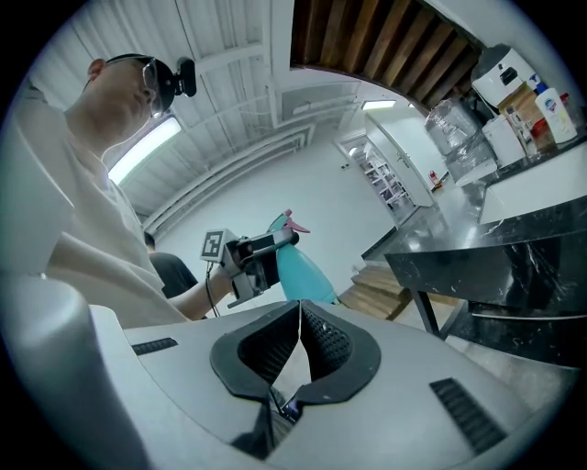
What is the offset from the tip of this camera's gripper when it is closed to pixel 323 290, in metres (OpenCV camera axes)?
(0.044, 0.039, 0.107)

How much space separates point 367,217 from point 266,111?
228.0 centimetres

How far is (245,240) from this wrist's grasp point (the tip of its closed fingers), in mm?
168

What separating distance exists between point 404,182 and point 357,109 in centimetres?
174.1

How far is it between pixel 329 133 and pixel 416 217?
7.654ft

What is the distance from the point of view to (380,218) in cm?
223.2

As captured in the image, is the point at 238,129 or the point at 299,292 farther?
the point at 238,129

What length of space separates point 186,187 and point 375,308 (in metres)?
2.833

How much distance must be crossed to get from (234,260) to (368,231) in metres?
2.322

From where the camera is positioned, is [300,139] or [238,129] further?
[300,139]

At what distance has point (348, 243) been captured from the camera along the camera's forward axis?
2.123 metres

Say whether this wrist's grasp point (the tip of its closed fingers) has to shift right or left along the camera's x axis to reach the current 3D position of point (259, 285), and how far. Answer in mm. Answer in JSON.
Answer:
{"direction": "left", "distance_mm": 72}

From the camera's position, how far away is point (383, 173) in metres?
4.762

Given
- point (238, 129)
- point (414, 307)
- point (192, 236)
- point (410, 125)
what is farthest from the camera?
point (410, 125)

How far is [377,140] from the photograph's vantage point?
2238mm

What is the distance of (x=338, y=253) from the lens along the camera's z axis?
208.9 cm

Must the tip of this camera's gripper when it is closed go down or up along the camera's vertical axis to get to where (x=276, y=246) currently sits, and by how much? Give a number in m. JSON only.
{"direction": "up", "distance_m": 0.031}

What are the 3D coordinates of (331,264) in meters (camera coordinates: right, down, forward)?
(0.480, 0.471, 2.057)

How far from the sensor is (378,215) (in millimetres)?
2235

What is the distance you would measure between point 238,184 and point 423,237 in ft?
7.950

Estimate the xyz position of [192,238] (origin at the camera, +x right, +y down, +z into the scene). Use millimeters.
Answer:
(-1816, 71, 1984)

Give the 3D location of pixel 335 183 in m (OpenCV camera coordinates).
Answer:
(0.601, -0.871, 2.254)

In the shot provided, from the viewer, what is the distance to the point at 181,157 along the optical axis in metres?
1.380

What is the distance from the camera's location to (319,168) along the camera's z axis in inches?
89.50

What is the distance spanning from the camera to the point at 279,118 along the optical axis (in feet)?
5.518

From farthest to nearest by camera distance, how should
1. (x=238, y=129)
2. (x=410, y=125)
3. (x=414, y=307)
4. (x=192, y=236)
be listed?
(x=410, y=125) > (x=192, y=236) > (x=238, y=129) > (x=414, y=307)

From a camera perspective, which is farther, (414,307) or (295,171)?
(295,171)
